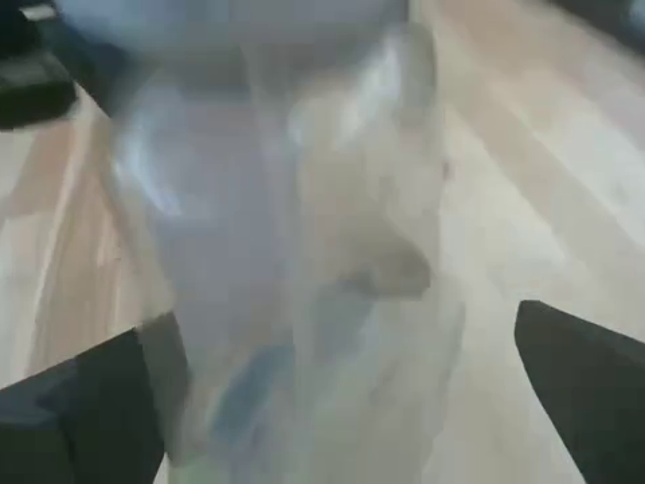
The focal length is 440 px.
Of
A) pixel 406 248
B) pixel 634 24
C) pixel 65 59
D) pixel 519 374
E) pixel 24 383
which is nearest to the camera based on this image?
pixel 24 383

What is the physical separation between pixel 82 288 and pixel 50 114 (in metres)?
0.148

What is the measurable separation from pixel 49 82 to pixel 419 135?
27.0 cm

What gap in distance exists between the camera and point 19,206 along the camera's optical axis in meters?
0.366

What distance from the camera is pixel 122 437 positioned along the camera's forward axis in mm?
71

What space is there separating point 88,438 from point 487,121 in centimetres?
37.3

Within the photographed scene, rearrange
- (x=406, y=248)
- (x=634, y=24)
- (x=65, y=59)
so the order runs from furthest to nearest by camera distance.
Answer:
(x=634, y=24)
(x=406, y=248)
(x=65, y=59)

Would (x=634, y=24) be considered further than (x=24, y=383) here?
Yes

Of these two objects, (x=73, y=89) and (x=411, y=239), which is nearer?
(x=73, y=89)

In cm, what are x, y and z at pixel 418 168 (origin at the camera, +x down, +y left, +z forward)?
(-5.7, -7.4, 33.8)

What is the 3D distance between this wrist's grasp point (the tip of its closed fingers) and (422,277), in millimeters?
174

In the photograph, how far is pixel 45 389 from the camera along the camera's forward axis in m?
0.061

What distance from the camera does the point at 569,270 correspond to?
26.6 cm

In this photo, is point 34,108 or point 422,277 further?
point 422,277

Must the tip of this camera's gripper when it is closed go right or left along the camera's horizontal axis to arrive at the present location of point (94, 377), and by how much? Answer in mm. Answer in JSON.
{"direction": "left", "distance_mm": 44}

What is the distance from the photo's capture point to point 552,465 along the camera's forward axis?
7.90 inches

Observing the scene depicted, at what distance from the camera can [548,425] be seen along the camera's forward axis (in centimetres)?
21.2

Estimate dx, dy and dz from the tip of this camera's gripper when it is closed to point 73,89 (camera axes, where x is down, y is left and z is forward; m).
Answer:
(-0.087, 0.119, 0.080)

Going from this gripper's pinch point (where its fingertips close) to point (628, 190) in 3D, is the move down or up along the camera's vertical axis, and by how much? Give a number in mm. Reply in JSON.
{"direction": "up", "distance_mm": 55}

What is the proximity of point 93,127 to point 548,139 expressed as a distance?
420mm

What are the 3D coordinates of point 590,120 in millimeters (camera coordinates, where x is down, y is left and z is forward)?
(-99, -218, 353)

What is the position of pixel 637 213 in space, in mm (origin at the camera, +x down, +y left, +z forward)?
(-19, -209, 288)

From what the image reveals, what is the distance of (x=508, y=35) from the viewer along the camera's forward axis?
45.3 centimetres

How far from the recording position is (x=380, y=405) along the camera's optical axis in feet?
0.744

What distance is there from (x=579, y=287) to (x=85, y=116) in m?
0.470

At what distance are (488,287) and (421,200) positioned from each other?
82mm

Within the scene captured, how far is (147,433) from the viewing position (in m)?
0.079
